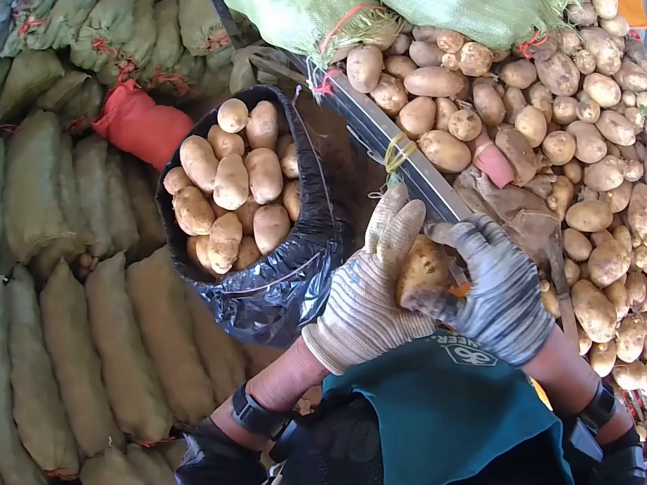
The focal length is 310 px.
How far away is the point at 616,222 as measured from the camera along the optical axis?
0.375 m

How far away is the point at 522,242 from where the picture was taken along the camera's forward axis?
419 millimetres

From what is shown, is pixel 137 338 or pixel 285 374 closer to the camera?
pixel 285 374

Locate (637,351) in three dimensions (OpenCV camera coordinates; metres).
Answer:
(0.545, 0.192, 0.307)

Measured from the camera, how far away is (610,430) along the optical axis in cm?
16.4

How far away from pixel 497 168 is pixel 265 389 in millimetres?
433

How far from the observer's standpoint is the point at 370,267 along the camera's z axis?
0.251 metres

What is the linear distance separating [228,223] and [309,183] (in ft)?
0.578

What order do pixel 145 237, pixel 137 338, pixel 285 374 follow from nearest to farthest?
1. pixel 285 374
2. pixel 137 338
3. pixel 145 237

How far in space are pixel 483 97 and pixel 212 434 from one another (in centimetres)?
61.0

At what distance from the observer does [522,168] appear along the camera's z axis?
39.3cm

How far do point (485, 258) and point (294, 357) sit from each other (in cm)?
19.1

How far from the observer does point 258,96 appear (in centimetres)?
64.2

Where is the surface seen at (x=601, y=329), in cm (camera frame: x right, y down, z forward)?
(41.4, 13.1, 31.4)

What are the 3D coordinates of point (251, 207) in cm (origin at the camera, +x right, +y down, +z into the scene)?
(-15.3, -7.2, 63.6)

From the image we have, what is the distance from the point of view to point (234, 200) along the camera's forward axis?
0.582 m

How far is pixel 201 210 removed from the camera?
60.3 cm

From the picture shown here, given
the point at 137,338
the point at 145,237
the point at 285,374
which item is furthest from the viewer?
the point at 145,237

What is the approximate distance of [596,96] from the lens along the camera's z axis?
0.328 meters

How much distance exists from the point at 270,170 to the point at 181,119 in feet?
3.244

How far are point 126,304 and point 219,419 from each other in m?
0.988

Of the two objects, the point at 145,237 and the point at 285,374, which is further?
the point at 145,237
